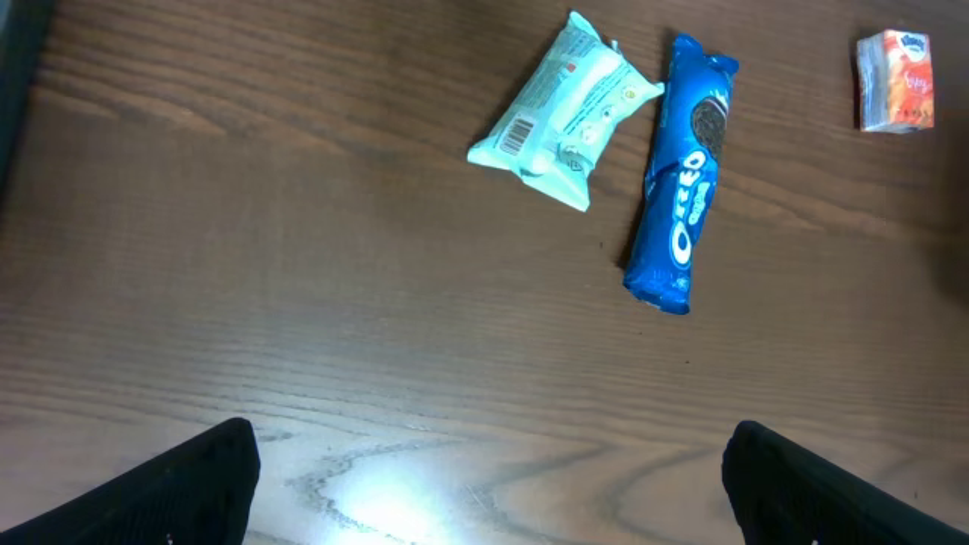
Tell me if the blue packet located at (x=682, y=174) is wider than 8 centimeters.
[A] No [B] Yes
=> A
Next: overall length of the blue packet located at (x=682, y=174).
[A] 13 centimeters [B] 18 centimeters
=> B
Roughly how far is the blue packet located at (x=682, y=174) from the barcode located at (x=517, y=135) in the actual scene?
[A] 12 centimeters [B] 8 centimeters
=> A
